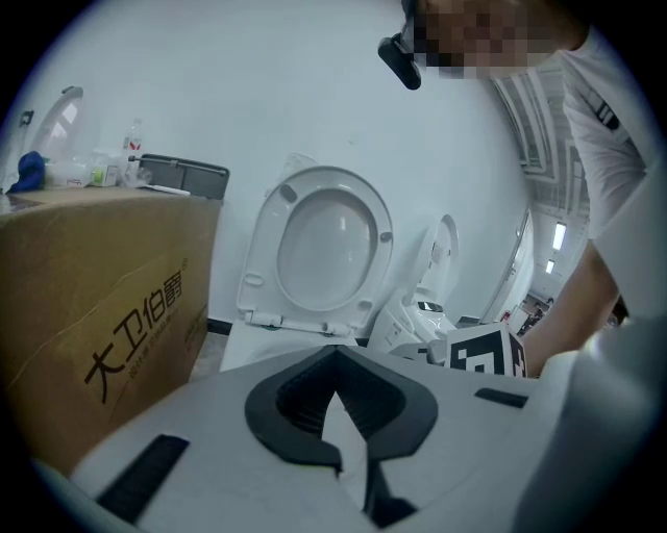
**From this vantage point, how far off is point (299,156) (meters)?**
0.326

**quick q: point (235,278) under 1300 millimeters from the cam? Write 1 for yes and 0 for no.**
1

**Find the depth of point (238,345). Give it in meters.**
0.293

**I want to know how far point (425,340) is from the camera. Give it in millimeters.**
585

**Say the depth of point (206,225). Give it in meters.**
0.420

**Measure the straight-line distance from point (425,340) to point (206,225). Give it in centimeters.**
93.7

